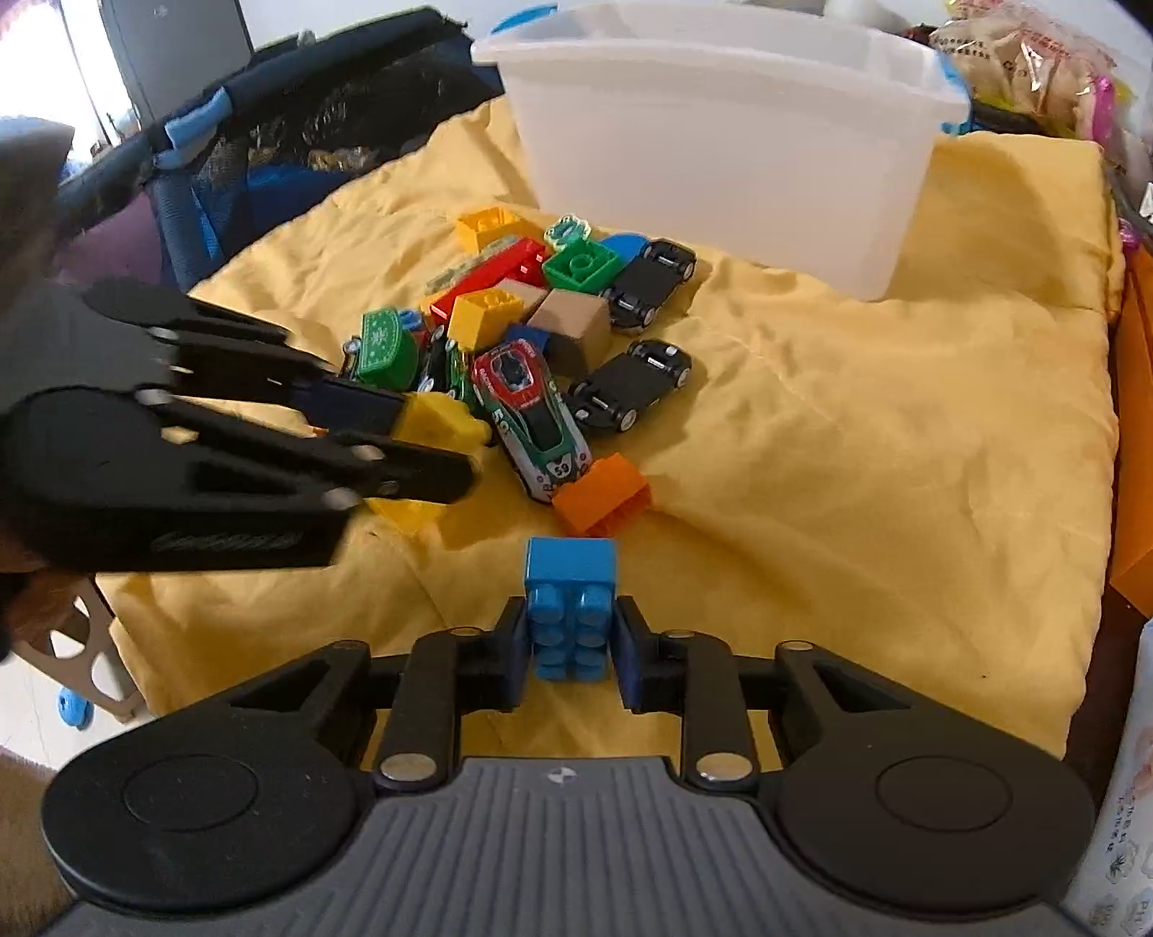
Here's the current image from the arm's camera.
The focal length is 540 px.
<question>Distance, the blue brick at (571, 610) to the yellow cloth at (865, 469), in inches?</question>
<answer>5.5 inches</answer>
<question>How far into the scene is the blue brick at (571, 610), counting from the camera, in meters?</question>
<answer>0.128 meters</answer>
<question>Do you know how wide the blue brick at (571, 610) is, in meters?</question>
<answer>0.020 meters</answer>
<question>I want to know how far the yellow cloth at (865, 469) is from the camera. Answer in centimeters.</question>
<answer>19.3 centimeters</answer>
